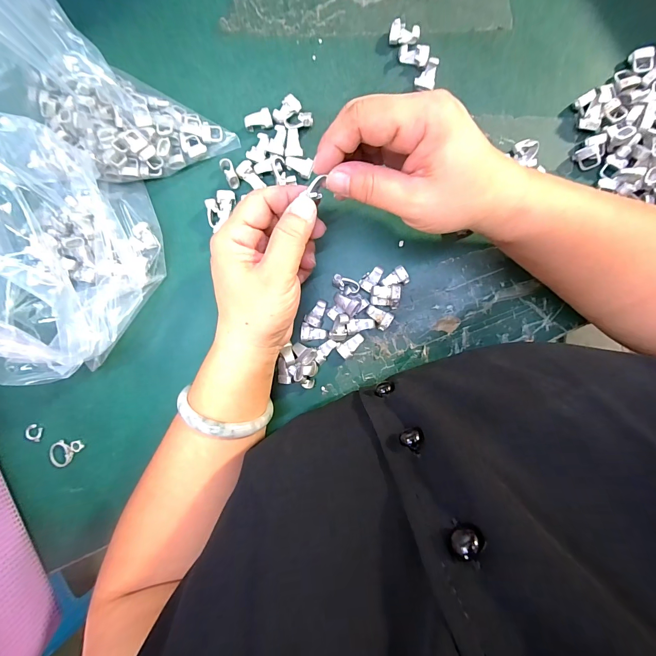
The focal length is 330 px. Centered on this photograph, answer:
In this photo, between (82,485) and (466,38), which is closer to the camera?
(466,38)

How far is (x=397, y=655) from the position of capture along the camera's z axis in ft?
0.353

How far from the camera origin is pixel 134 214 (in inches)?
11.08

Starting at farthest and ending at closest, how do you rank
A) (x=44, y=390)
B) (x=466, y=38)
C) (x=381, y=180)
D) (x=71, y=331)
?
(x=44, y=390) > (x=466, y=38) > (x=71, y=331) > (x=381, y=180)

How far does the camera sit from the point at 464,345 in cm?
27.4

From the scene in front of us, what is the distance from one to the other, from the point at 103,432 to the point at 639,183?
485 millimetres

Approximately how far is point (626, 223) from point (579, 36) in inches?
6.90

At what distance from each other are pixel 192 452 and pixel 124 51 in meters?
0.340

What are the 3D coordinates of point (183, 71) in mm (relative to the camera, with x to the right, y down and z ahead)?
(-124, -219, 285)

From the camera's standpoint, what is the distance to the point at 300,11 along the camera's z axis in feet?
0.891

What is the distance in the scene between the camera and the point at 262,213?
215mm

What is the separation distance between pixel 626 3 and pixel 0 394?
611mm

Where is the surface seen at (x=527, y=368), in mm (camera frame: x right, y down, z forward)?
(103, 21, 172)

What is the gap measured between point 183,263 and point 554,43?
1.131 feet

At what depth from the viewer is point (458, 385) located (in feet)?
0.579

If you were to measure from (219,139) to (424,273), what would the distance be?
0.203m

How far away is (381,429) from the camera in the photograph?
0.547 ft

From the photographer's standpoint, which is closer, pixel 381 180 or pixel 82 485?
pixel 381 180

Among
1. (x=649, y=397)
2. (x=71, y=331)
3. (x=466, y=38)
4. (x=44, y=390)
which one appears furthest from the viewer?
(x=44, y=390)

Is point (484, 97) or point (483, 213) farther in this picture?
point (484, 97)

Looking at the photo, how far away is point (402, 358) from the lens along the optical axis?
27.8cm

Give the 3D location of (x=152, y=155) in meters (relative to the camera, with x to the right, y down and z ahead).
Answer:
(-0.145, -0.143, 0.276)

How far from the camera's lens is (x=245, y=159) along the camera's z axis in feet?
0.904
